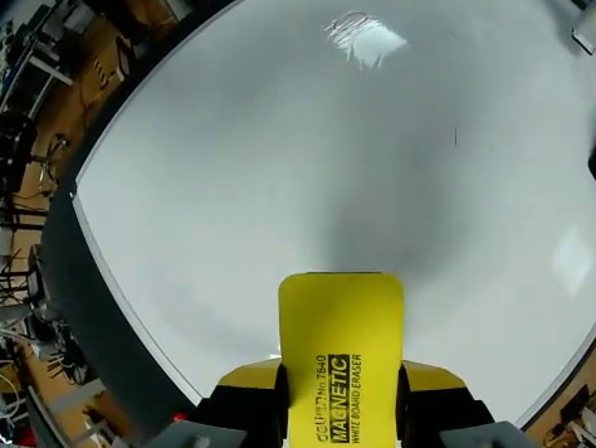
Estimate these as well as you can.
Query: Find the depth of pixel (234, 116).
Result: It's 22.3 centimeters away.
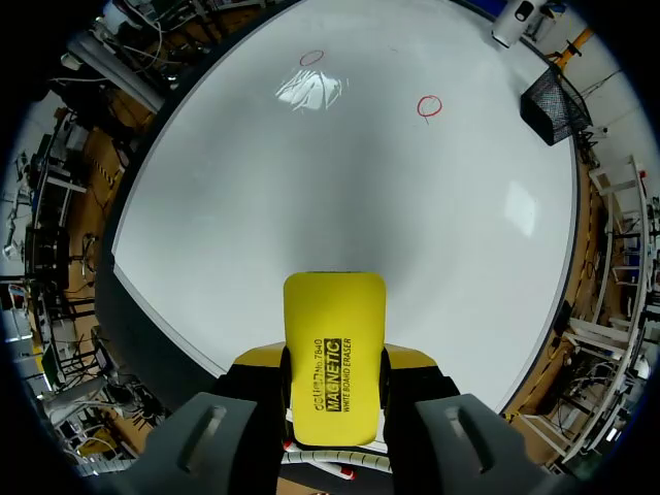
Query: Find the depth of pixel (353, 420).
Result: It's 8.3 centimeters away.
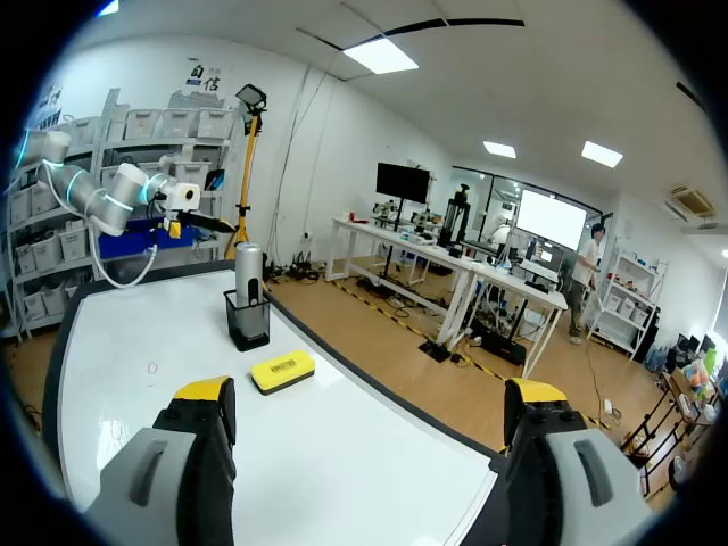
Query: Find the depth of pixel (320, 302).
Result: It's 231.6 centimeters away.
